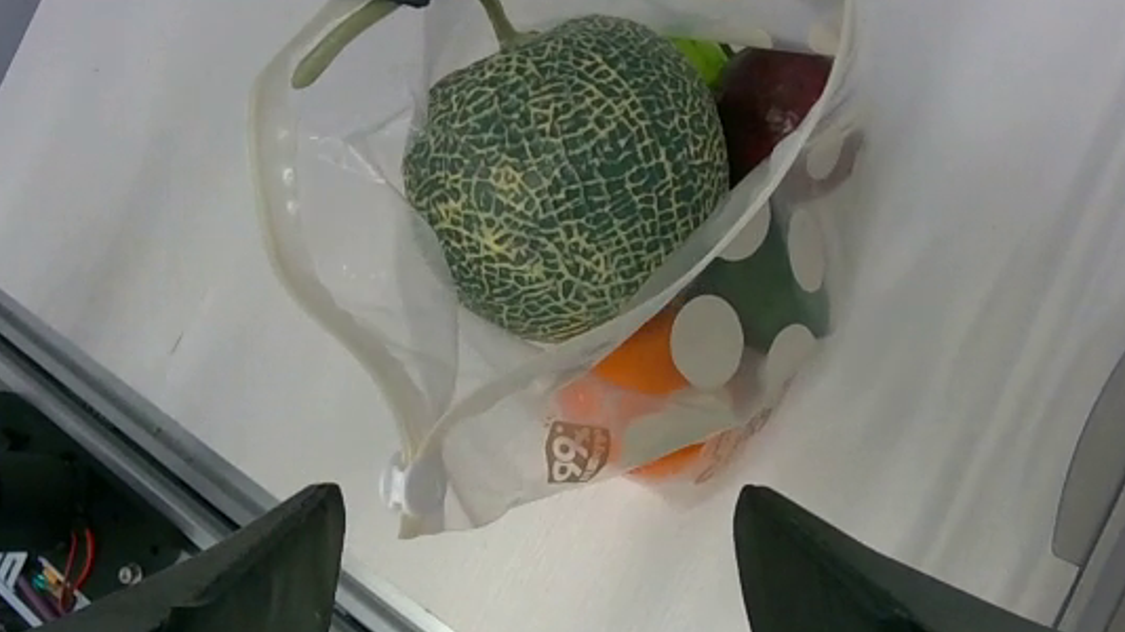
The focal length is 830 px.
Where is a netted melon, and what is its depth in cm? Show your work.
Pixel: (567, 159)
Edge pixels: (438, 243), (712, 103)
Apparent size = √((712 - 438)² + (243 - 103)²) = 308 px
Physical size ≈ 10.4 cm
Distance from the camera = focal length × physical size / apparent size = 830 × 10.4 / 308 = 28.0 cm
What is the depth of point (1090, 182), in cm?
33.9
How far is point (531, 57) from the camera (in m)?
0.266
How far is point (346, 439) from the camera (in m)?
0.463
